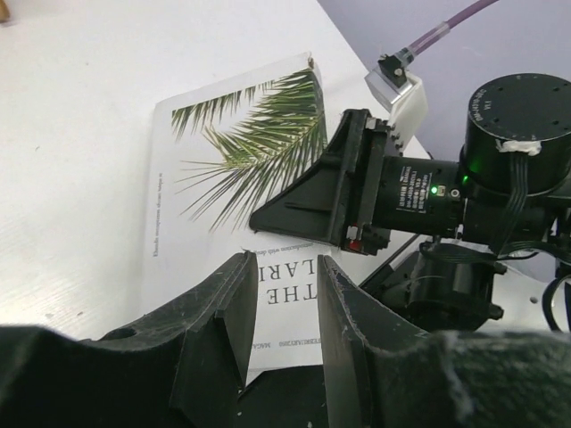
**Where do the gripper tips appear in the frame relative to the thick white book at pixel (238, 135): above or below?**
below

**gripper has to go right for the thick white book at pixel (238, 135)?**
no

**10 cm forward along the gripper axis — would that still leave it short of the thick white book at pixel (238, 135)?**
yes

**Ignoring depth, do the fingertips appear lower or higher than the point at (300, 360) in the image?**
higher

